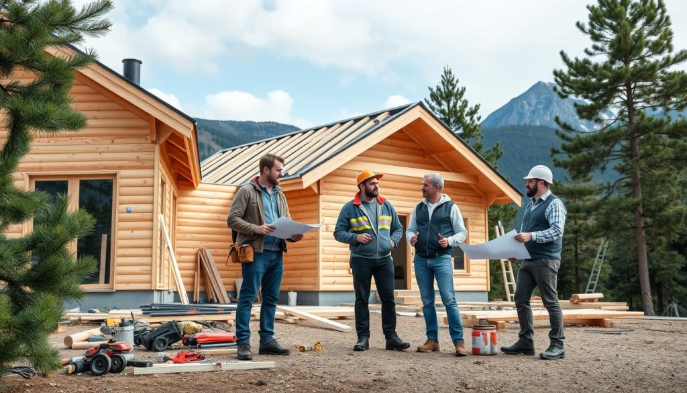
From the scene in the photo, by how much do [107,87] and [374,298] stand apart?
26.5ft

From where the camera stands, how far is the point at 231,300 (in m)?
15.5

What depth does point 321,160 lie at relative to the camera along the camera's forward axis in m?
14.4

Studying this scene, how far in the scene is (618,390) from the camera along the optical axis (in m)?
4.95

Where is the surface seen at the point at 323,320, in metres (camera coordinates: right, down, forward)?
(-0.32, 1.92, 10.03)

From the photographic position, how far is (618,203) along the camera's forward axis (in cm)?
2272

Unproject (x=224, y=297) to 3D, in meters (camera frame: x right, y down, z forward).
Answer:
(-2.72, 2.32, 14.84)

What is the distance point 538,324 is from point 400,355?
5.06 m

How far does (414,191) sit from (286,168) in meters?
3.46

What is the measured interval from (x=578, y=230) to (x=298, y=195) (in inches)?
1027

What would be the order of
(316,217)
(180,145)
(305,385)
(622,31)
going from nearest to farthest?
1. (305,385)
2. (180,145)
3. (316,217)
4. (622,31)

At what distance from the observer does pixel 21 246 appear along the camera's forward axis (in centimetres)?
413

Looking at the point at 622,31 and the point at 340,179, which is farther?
the point at 622,31

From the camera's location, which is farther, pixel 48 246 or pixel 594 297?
pixel 594 297

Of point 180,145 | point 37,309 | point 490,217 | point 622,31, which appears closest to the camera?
point 37,309

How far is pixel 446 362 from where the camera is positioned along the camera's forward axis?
612 centimetres

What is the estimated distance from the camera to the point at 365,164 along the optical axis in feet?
52.1

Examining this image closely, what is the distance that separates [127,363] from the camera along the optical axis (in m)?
5.48

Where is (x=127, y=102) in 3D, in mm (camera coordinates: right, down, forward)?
(-3863, -1682, 11625)

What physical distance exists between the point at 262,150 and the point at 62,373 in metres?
14.9

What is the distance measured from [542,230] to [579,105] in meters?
19.4

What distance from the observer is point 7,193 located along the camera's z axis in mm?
4156

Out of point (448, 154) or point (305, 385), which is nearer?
point (305, 385)
